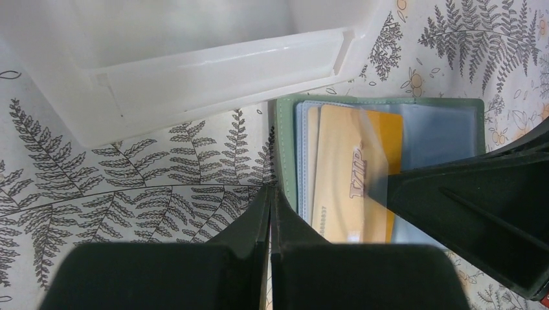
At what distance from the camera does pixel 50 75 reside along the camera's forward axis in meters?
0.069

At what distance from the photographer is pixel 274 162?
154mm

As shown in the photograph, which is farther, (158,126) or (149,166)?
(149,166)

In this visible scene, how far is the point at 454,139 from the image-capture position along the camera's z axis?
0.640 ft

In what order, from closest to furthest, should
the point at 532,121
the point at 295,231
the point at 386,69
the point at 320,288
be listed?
the point at 320,288, the point at 295,231, the point at 386,69, the point at 532,121

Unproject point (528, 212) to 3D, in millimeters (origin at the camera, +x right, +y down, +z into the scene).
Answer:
(118, 25, 129)

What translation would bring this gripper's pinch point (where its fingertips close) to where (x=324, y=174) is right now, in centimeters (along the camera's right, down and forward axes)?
(2.9, -0.9, 0.7)

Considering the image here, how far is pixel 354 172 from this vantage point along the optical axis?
0.532ft

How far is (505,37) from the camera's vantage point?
0.237 m

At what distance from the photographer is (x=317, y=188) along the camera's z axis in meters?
0.155

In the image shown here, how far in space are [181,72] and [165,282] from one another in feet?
0.249

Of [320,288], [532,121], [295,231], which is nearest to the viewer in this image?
[320,288]

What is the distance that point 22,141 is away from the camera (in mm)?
109

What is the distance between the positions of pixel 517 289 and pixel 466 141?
0.108 metres

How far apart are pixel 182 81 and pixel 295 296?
0.082 metres

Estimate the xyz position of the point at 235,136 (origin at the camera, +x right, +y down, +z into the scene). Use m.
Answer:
(-0.021, -0.011, 0.144)

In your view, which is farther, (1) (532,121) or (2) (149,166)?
(1) (532,121)

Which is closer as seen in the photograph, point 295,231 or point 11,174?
point 295,231

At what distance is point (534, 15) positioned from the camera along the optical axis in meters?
0.253

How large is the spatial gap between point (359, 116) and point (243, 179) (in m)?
0.076

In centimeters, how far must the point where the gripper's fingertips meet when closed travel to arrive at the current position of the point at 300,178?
1.8

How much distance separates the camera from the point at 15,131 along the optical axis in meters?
0.108

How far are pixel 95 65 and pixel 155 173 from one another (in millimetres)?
52

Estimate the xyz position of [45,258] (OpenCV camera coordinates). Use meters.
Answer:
(-0.095, 0.041, 0.114)

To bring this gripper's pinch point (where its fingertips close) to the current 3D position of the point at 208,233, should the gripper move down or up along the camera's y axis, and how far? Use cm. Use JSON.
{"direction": "down", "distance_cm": 2.0}

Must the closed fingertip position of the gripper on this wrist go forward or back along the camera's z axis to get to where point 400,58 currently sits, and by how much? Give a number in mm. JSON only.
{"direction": "forward", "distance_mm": 39}

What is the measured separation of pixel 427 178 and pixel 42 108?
0.181 meters
